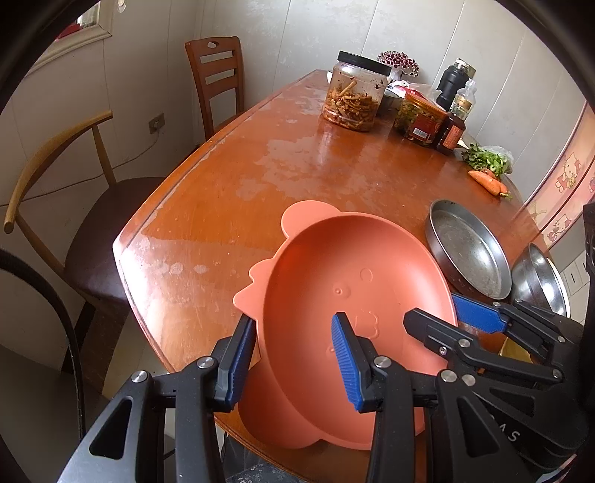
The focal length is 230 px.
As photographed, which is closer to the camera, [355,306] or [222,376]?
[222,376]

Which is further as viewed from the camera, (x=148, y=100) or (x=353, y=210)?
(x=148, y=100)

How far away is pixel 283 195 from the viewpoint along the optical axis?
208 millimetres

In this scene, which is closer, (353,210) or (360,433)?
(360,433)

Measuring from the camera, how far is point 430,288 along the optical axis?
0.498ft

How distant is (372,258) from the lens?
0.170 meters

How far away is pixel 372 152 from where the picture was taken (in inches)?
11.96

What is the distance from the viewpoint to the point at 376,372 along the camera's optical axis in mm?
73

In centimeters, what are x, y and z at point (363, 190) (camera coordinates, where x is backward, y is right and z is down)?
(-23.7, 7.5, -7.6)

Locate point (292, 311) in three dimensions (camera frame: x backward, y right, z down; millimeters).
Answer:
(-133, -2, 31)

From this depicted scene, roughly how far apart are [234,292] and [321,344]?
65mm

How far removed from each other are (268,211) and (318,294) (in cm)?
8.7

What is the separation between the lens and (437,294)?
0.482 feet

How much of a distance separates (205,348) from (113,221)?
0.641m

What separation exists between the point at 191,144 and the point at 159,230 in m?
1.365

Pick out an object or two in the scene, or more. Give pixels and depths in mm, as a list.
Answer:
- tabletop (231, 178): 212 mm
- pink plate (334, 282): 157 mm

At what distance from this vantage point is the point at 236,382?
0.074 metres

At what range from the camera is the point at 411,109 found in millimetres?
344
